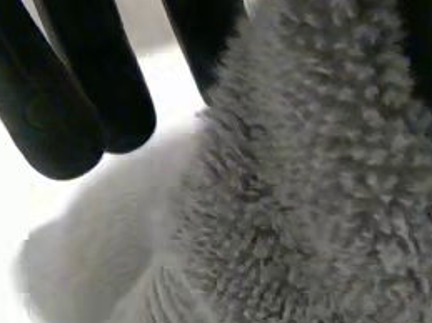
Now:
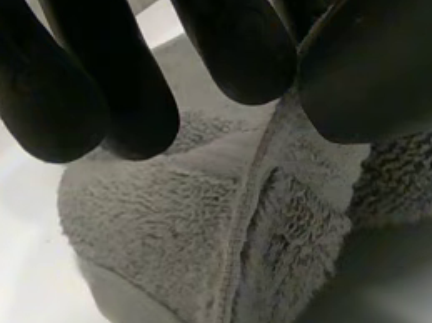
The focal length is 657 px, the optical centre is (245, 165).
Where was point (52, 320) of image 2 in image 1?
out of view
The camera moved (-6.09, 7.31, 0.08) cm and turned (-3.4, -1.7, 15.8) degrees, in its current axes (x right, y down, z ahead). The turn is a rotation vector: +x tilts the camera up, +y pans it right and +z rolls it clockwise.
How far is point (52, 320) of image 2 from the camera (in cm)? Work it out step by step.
Same point in image 1: out of view, so can't triangulate
Depth by eye ~ 26.7 cm
